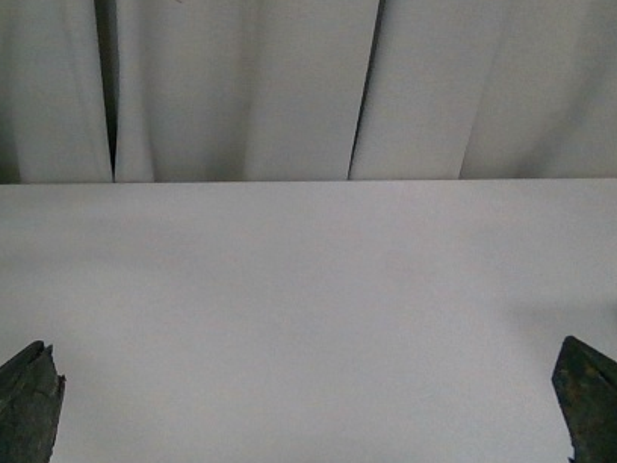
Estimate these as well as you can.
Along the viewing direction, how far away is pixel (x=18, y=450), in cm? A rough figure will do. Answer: 8 cm
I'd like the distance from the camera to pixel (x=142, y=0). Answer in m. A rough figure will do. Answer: 0.43 m
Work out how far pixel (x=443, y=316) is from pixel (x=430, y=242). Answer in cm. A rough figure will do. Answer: 9 cm
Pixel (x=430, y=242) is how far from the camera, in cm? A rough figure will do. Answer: 49 cm
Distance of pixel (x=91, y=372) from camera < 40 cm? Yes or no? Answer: yes
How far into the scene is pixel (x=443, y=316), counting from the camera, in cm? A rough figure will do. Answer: 42 cm
